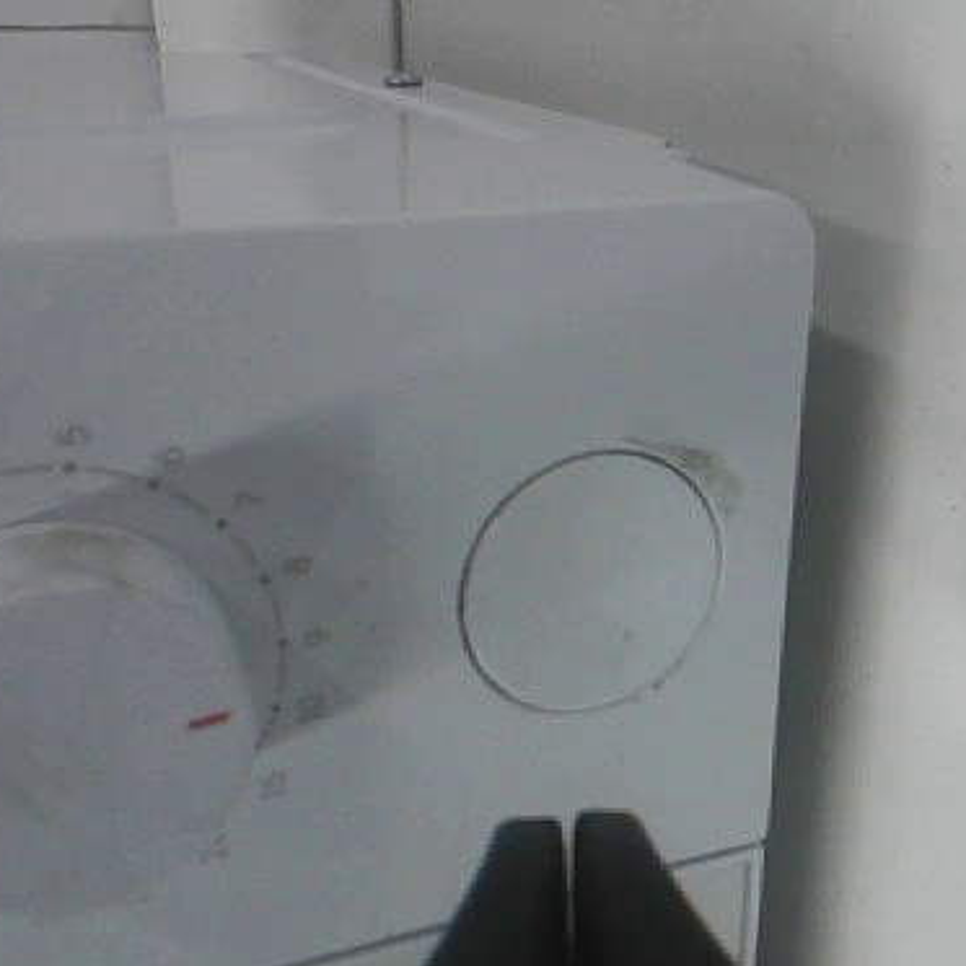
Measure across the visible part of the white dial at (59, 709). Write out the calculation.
Actual span ≈ 4.0 cm
Endpoints: (30, 915), (86, 523)
Span in pixels = sqrt((86 - 30)^2 + (915 - 523)^2) = 396 px
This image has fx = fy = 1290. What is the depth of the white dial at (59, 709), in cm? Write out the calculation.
Depth = focal length * actual span / span in pixels = 1290 * 4.0 / 396 = 13.0 cm
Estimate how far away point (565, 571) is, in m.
0.156
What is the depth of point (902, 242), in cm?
16.2
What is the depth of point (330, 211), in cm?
13.8
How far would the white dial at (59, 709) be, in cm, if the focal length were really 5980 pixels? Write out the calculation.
Depth = focal length * actual span / span in pixels = 5980 * 4.0 / 396 = 60.4 cm
